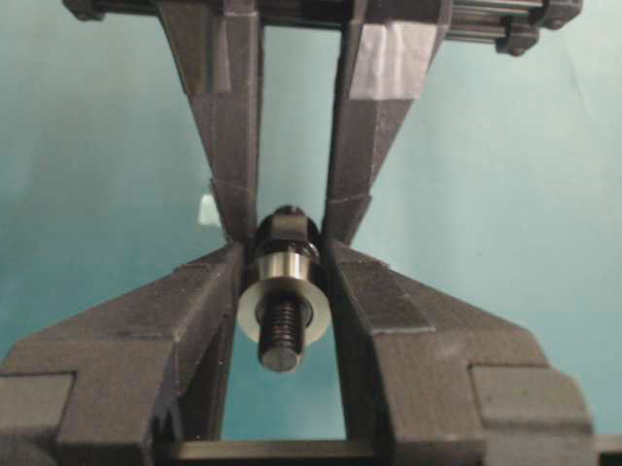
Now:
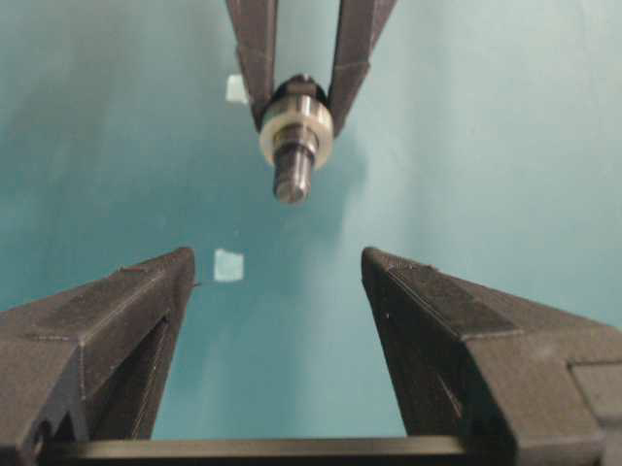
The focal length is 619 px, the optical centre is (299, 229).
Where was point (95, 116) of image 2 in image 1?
[52, 239]
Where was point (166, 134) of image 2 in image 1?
[133, 258]
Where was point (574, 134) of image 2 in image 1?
[591, 247]
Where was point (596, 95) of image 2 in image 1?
[609, 203]
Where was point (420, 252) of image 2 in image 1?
hidden
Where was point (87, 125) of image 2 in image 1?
[43, 250]
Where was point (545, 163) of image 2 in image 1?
[563, 282]
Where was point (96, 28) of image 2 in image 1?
[58, 139]
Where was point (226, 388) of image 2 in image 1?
out of view
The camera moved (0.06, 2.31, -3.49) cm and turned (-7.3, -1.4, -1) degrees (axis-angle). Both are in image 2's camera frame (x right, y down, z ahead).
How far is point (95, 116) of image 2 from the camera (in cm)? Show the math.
Same point in image 1: (52, 239)
Lens distortion: small
Without the rotation = (52, 239) rotated by (7.3, 1.4, 1) degrees = (68, 156)
Shift in y = 156 - 116 = 40 px
Pixels from centre = 156 - 229 = -73 px
Depth = (focal length * move down - pixels from centre * move ahead) / shift = (619 * 2.31 - (-73) * (-3.49)) / 40 = (1429.89 - 254.77) / 40 = 1175.12 / 40 = 29.4 cm
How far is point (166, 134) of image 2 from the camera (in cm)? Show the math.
Same point in image 1: (133, 258)
Lens distortion: small
Without the rotation = (133, 258) rotated by (7.3, 1.4, 1) degrees = (149, 176)
Shift in y = 176 - 134 = 42 px
Pixels from centre = 176 - 229 = -53 px
Depth = (focal length * move down - pixels from centre * move ahead) / shift = (619 * 2.31 - (-53) * (-3.49)) / 42 = (1429.89 - 184.97) / 42 = 1244.92 / 42 = 29.6 cm
